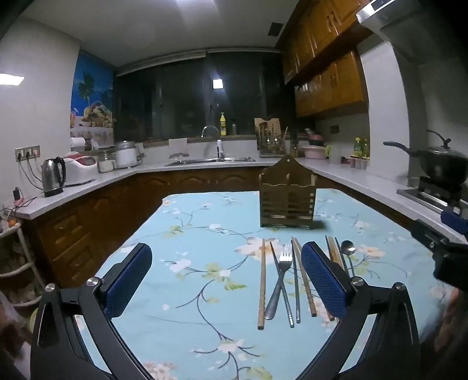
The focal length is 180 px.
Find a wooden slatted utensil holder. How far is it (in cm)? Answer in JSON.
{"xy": [287, 199], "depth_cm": 43.0}
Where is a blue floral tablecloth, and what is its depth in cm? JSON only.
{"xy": [187, 234], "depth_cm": 44.4}
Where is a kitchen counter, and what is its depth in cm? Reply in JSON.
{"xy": [88, 187], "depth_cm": 89.3}
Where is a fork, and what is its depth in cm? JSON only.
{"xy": [282, 275], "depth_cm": 27.7}
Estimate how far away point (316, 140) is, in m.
1.668
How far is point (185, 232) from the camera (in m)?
0.452
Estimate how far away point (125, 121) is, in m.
2.061
